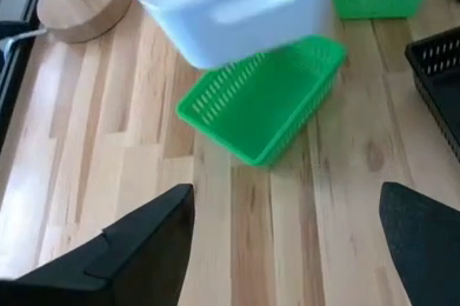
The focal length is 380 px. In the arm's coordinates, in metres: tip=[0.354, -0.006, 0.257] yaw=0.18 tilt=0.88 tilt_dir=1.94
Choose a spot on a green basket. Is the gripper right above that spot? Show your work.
Green basket: pixel (251, 102)
Going straight down, the gripper lands at: (339, 301)
Error right in the picture ≈ -0.080 m
Error up in the picture ≈ 0.218 m
Picture right, in the arm's axes = (cos(yaw), sin(yaw)) = (cos(0.18), sin(0.18)) = (0.984, 0.179)
Picture up, in the arm's axes = (-sin(yaw), cos(yaw)) = (-0.179, 0.984)
Move = error right × picture right + error up × picture up = -0.080 × (0.984, 0.179) + 0.218 × (-0.179, 0.984) = (-0.118, 0.200) m
New position = tip + move = (0.354, -0.006) + (-0.118, 0.200) = (0.236, 0.194) m
Length of the move = √((-0.118)² + 0.200²) = 0.232 m
Lined up (within 0.02 m)? 0.232 ≥ 0.02, so no
